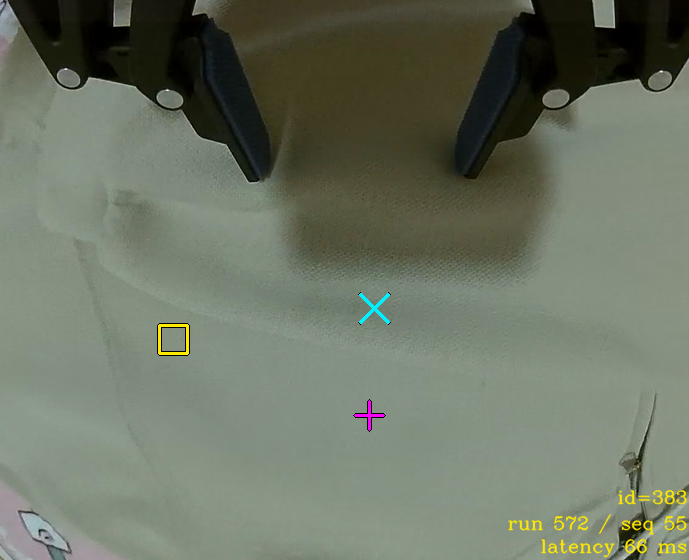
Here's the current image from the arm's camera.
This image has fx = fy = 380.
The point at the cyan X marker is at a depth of 12.3 centimeters.
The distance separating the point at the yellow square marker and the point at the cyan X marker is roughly 7.8 centimeters.
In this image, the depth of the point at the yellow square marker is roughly 13.5 centimeters.
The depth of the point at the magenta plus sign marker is 12.7 centimeters.
